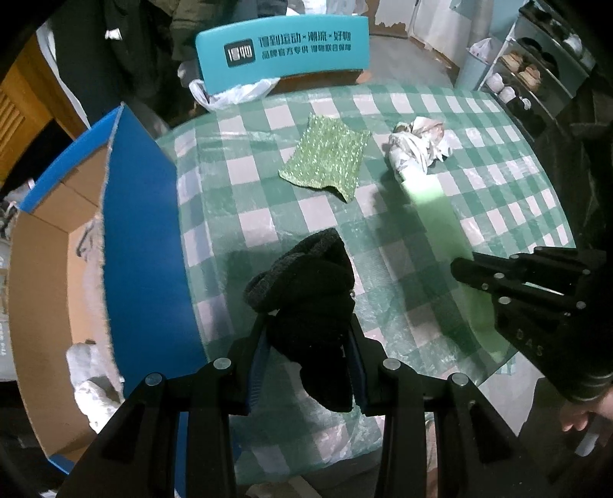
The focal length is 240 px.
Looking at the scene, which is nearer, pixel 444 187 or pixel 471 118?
pixel 444 187

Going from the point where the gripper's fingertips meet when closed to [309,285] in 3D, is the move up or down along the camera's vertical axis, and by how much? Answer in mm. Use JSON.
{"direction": "up", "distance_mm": 23}

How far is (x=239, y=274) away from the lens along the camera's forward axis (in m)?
0.197

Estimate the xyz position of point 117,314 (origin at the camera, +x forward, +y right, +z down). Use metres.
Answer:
(0.087, -0.093, 0.028)

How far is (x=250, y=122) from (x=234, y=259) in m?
0.170

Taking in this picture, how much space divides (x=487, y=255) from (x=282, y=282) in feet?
0.494

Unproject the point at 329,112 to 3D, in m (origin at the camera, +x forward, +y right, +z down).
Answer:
(0.255, 0.031, -0.184)

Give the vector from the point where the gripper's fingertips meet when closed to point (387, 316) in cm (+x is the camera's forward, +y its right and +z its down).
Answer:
(7.0, 7.5, 1.8)

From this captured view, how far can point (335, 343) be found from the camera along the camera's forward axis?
99mm

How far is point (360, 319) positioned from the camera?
19.9 centimetres

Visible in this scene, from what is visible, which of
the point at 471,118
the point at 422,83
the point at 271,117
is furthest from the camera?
the point at 422,83

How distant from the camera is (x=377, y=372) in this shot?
0.244 feet

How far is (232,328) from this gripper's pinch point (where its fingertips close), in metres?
0.084

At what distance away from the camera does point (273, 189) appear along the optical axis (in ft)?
0.744

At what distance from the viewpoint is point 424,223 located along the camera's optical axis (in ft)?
0.539

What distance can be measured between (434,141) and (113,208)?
319 millimetres

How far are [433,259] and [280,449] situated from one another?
0.769ft

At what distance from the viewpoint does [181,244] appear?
20.2 cm

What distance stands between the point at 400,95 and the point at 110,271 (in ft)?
1.266

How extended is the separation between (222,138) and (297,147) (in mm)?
88

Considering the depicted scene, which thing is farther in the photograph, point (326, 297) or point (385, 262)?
point (385, 262)

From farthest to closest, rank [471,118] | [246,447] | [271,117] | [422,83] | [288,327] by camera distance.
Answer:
[422,83] > [471,118] > [271,117] > [246,447] > [288,327]

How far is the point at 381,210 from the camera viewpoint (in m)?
0.234

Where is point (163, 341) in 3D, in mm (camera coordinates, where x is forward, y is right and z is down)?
(122, -90, 52)

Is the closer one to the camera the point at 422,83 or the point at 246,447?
the point at 246,447

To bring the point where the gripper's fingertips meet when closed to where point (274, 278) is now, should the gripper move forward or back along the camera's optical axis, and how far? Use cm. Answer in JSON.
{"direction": "back", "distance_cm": 3.1}

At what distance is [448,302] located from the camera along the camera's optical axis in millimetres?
203
